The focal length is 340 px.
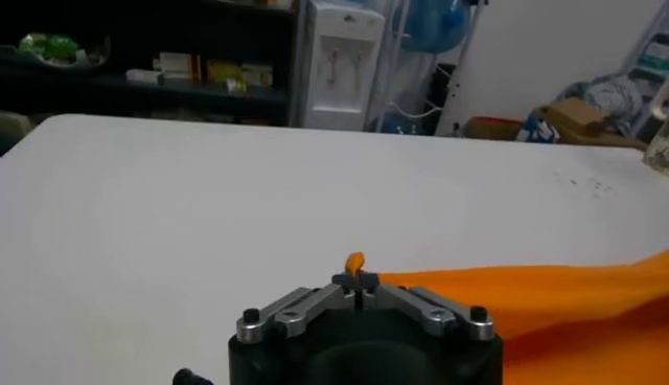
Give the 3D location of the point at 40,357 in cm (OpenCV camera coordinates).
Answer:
(-21.1, 11.5, 24.2)

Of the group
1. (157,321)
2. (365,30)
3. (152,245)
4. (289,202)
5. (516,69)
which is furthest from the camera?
(516,69)

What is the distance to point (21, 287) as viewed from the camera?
0.283m

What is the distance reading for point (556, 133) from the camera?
1938 millimetres

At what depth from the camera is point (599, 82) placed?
217.4 cm

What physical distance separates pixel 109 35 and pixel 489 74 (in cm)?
202.8

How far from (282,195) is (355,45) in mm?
1217

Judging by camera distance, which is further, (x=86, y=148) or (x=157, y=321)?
(x=86, y=148)

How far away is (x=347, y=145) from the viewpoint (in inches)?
22.96

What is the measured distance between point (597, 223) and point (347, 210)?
383mm

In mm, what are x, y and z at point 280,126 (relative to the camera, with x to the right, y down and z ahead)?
(-318, -387, 1915)

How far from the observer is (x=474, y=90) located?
2.092 metres

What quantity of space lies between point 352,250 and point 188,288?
169mm

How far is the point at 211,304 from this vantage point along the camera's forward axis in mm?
297

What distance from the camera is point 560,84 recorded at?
217.6cm

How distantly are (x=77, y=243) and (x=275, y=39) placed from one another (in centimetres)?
161.1

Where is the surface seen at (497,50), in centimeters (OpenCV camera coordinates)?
(92.4, -83.8, 197.5)

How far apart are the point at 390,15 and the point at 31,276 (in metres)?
1.729

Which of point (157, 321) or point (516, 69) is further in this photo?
point (516, 69)

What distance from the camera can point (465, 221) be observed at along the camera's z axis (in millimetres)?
457

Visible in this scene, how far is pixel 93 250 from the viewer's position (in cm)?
32.4

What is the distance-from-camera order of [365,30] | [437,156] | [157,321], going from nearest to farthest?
[157,321]
[437,156]
[365,30]

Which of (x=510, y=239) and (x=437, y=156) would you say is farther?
(x=437, y=156)
